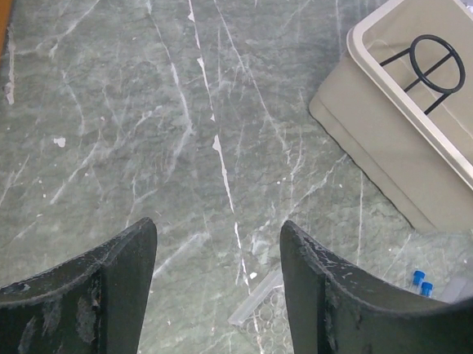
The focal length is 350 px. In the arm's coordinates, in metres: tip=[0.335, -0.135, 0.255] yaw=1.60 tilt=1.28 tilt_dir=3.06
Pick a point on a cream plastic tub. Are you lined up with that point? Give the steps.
Cream plastic tub: at (467, 163)
Where the gripper would land, going straight down: (149, 281)
Error right in the picture: about 0.293 m
Error up in the picture: about 0.114 m
Picture right, in the arm's axes = (cos(yaw), sin(yaw)) = (cos(1.60), sin(1.60)) = (-0.029, 1.000)
Picture up, in the arm's axes = (-sin(yaw), cos(yaw)) = (-1.000, -0.029)
Move = error right * picture right + error up * picture up = 0.293 * (-0.029, 1.000) + 0.114 * (-1.000, -0.029) = (-0.122, 0.290) m
Goal = tip + move = (0.335, -0.135) + (-0.122, 0.290) = (0.213, 0.155) m
Length of the move = sqrt((-0.122)^2 + 0.290^2) = 0.315 m
Lined up (within 0.02 m)? 0.315 >= 0.02, so no
